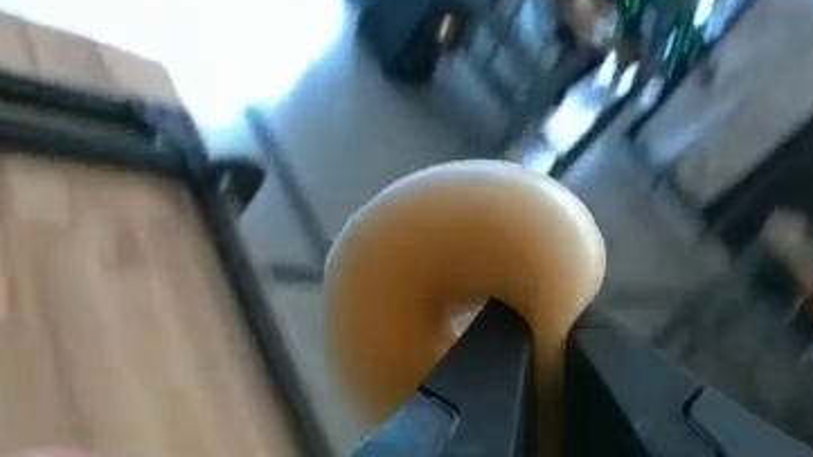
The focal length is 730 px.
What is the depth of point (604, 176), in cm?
406.4
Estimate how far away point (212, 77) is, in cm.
272.9
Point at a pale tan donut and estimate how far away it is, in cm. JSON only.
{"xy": [474, 233], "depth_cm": 9.9}
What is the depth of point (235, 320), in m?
0.554
